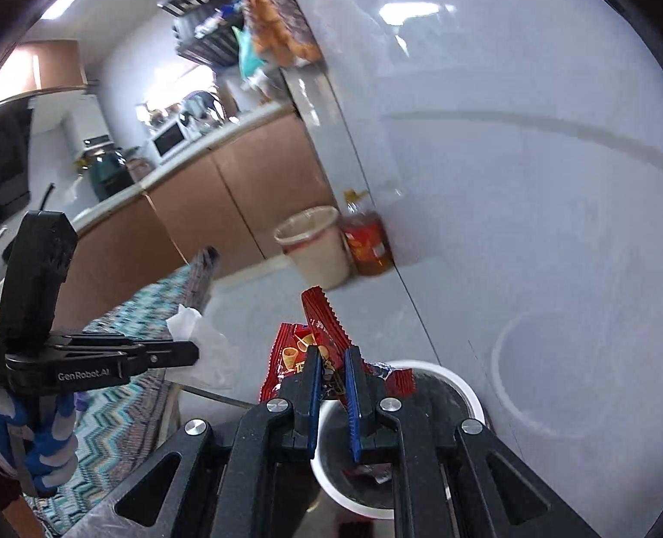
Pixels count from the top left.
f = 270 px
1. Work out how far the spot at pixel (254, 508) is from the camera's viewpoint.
3.8 centimetres.
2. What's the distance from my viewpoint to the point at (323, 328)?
12.8 centimetres.
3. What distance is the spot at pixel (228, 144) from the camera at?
107.6 centimetres.
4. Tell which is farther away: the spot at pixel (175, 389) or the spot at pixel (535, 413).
The spot at pixel (175, 389).
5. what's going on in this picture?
a black gripper is holding a crinkled red packet over a white-rimmed bin on a kitchen floor, with another gripper and a gloved hand off to the left.
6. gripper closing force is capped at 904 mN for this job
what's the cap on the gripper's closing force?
904 mN
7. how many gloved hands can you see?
there's just one gloved hand.
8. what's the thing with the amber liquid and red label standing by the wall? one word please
bottle
